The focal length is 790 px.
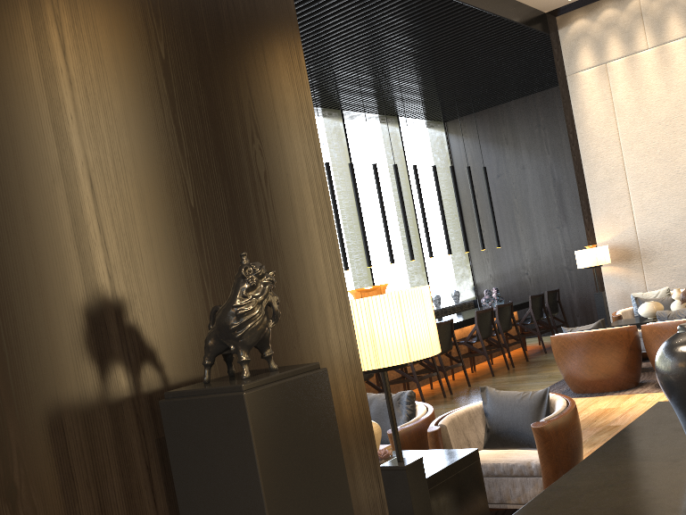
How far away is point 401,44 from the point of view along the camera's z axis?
8.99 meters

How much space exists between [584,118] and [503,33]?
1389 millimetres

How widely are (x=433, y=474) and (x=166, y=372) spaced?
195 centimetres

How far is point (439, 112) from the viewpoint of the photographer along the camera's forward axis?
12994mm

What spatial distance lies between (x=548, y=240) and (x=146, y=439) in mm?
12067

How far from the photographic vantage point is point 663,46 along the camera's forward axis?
890 cm

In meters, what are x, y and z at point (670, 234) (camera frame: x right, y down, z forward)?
(3.70, -0.26, 8.98)

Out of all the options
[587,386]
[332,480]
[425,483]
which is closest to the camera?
[332,480]

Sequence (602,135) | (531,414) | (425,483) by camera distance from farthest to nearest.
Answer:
(602,135)
(531,414)
(425,483)

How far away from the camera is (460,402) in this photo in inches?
320

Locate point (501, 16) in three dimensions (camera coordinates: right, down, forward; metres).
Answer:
(1.70, -2.56, 8.62)

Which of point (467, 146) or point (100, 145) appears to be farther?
point (467, 146)

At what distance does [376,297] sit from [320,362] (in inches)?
13.1

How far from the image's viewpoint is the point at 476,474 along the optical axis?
3566 mm

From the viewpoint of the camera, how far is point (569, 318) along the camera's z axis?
507 inches

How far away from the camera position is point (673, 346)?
2.89 meters

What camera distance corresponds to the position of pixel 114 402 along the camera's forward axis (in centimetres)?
151

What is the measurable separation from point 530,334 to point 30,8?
403 inches

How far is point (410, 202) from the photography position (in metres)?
12.7

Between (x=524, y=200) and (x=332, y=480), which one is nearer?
(x=332, y=480)

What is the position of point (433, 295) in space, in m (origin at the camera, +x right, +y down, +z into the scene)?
(1.51, 0.64, 13.07)

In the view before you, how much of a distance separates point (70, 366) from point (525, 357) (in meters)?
9.45

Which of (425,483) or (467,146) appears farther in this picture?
(467,146)
